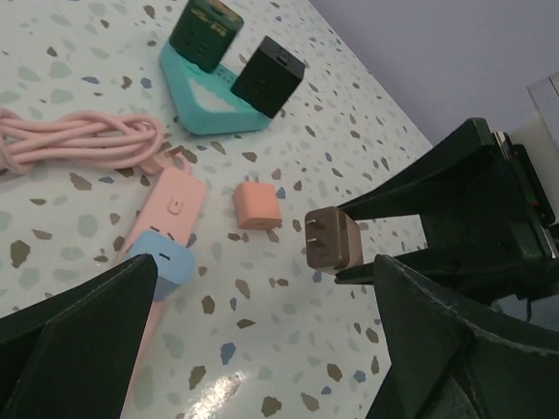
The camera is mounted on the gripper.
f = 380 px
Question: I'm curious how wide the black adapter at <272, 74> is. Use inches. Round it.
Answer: I'd estimate 2 in.

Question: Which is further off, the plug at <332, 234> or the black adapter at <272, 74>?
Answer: The more distant is the black adapter.

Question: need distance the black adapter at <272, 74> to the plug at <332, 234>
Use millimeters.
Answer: 223 mm

